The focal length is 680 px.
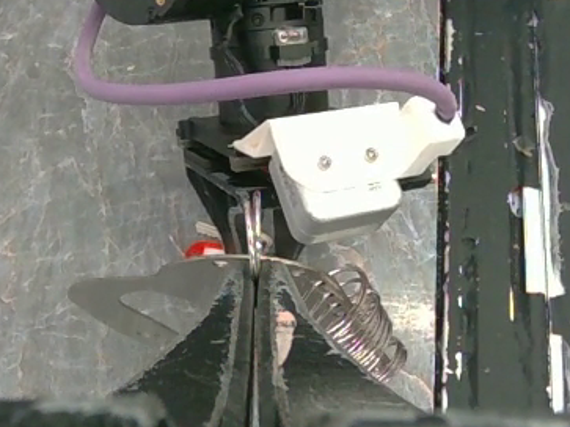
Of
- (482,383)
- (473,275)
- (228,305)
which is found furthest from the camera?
(473,275)

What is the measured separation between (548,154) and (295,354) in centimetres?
38.9

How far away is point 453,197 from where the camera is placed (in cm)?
43.9

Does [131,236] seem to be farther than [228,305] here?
Yes

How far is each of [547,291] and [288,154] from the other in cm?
22.7

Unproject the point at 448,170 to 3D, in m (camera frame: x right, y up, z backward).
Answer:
(0.106, 0.028, -0.447)

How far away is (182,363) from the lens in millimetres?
92

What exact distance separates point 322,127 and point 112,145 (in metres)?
0.254

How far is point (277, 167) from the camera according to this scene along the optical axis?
0.261 m

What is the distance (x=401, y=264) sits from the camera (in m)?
0.424

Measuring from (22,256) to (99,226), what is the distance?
0.178 feet

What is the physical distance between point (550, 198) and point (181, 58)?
0.899 feet

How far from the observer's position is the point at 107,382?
409 mm

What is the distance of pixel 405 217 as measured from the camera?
43.5 centimetres

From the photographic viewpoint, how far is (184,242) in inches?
17.36

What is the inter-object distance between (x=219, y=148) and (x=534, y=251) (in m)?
0.214

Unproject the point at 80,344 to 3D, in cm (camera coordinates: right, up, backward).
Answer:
(-12.7, -8.1, -41.9)

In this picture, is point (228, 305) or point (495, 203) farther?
point (495, 203)

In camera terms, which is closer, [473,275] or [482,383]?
[482,383]

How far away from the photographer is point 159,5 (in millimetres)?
247

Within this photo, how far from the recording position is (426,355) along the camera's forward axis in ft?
1.316

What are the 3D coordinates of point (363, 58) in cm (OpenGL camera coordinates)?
(5.6, 11.1, -48.5)

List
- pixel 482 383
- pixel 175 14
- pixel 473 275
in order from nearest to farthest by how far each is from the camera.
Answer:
pixel 175 14 → pixel 482 383 → pixel 473 275
